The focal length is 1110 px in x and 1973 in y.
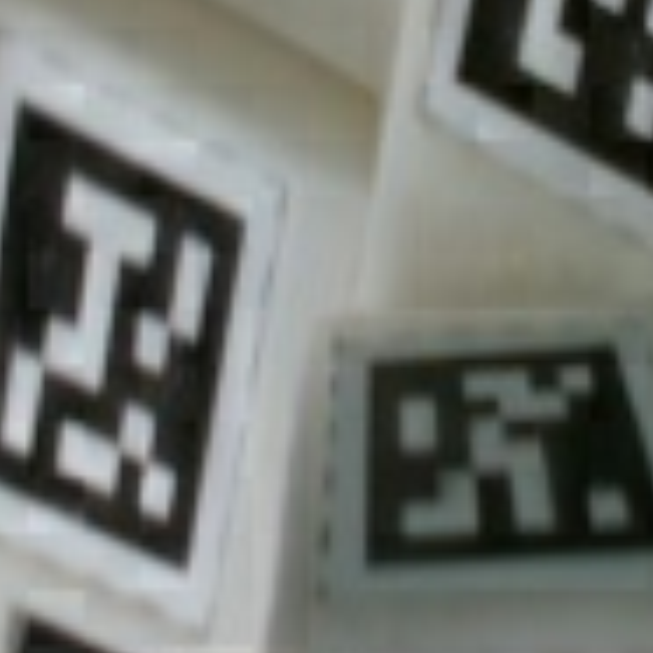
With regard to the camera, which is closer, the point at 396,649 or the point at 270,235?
the point at 396,649

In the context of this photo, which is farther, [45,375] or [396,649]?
[45,375]

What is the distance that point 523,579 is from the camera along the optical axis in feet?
0.209

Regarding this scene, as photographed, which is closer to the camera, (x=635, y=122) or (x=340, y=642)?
(x=340, y=642)

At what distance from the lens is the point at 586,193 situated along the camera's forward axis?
9.5 cm

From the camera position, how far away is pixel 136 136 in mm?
96

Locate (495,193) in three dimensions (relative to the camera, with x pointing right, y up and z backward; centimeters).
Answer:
(1.5, 0.6, -9.5)

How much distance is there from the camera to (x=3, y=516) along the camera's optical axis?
102mm

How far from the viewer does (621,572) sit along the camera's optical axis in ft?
0.208

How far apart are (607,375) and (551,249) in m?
0.019

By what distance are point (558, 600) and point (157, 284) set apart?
4.6cm

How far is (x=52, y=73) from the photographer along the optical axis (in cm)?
9.5

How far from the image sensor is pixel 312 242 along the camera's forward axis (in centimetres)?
9.7

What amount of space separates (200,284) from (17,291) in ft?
0.051

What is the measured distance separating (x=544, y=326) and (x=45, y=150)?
0.043 m

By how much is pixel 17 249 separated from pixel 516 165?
0.043 meters

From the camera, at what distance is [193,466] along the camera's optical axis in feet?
0.332

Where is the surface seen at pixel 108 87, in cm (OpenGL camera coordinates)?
(-1.8, 1.1, -9.5)

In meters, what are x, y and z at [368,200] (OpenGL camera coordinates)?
(0.004, 0.006, -0.096)

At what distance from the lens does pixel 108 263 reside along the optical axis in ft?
0.321
